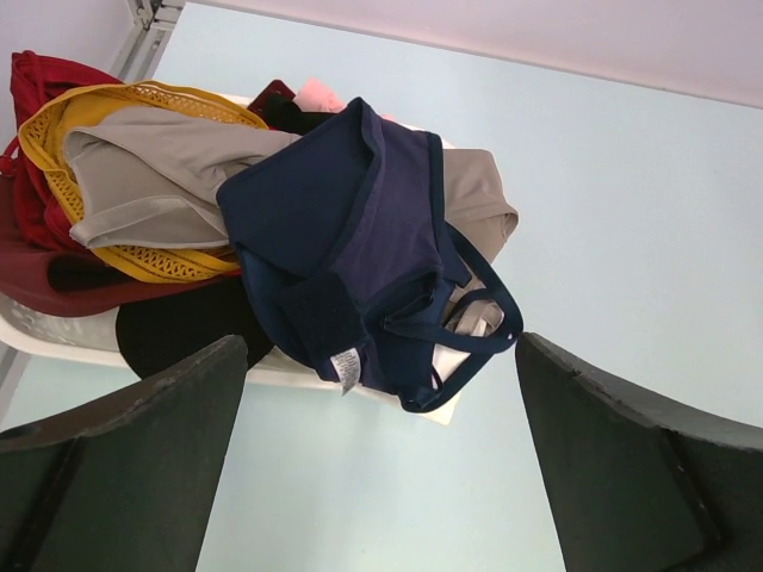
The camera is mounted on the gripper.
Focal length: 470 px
Laterally, the navy strapped garment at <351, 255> lies away from the gripper tips by 17 mm left.
The forward offset of the bag at <41, 78> from the gripper's fingertips along the approach axis is 233 mm.
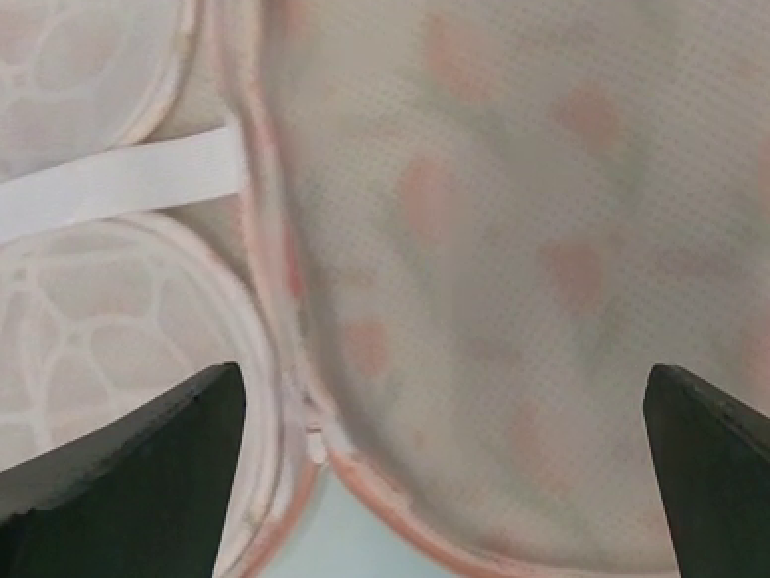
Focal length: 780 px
Laterally, the bag at <574, 110> lies away from the gripper tips by 36 mm right.
The forward offset of the bag at <574, 110> from the gripper's fingertips along the approach axis is 96 mm.
